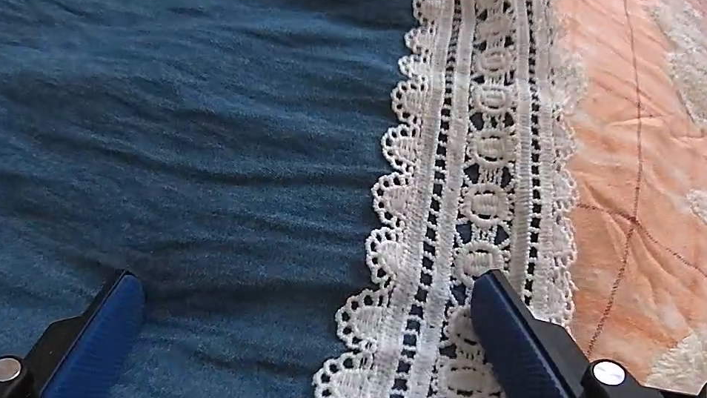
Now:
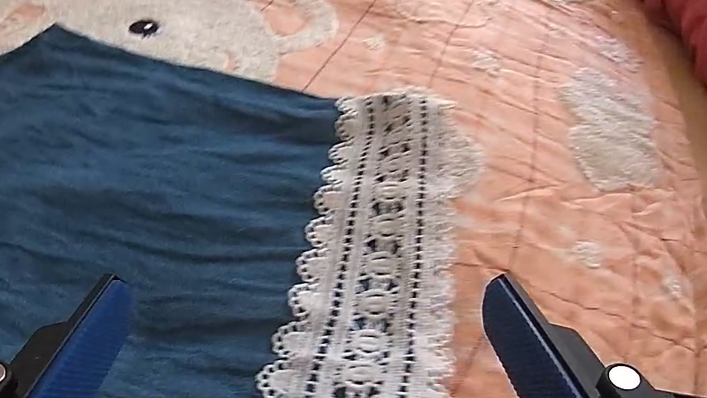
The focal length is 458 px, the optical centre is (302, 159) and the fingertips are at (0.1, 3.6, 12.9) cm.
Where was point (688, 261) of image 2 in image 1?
out of view
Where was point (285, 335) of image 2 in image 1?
[354, 310]
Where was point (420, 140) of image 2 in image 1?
[527, 34]
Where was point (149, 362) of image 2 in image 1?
[143, 347]
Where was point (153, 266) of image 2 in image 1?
[153, 189]
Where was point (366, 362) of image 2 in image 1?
[472, 361]
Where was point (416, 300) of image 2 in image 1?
[535, 260]
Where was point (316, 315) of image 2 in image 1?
[400, 280]
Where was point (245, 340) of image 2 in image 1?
[291, 315]
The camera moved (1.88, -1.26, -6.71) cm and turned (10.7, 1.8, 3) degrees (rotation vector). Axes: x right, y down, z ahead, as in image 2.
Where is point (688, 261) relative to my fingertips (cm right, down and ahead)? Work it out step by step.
Match in image 1: out of view, so can't triangulate
Depth ≈ 20.4 cm
Right of the camera ≈ 24.1 cm
Down from the camera ≈ 6.3 cm
From the fingertips = (right, down, depth) − fingertips = (24.1, 6.3, 20.4) − (0.1, 3.6, 12.9) = (24.0, 2.7, 7.5) cm
Between the fingers? no
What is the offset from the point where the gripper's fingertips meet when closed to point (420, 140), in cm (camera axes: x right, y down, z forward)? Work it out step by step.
Match in image 1: (527, 34)
Lens distortion: too large to triangulate
Depth ≈ 23.6 cm
Right of the camera = (x − centre x) × depth ÷ focal length = (420 − 302) × 23.6 ÷ 458 = 6.1 cm
Down from the camera = (y − centre y) × depth ÷ focal length = (140 − 159) × 23.6 ÷ 458 = -1.0 cm
From the fingertips = (right, down, depth) − fingertips = (6.1, -1.0, 23.6) − (0.1, 3.6, 12.9) = (6.0, -4.6, 10.7) cm
Between the fingers? no
